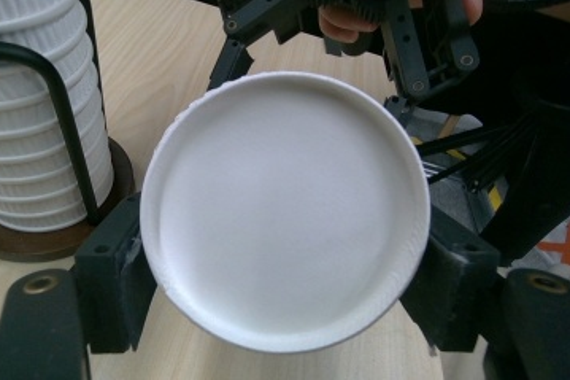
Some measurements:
Q1. Please work out how wide the paper cup at x=285, y=197 is. Spell it out.
A1. two inches

Q2. From the camera, how far is the paper cup at x=285, y=197? Spell it out.
A2. three inches

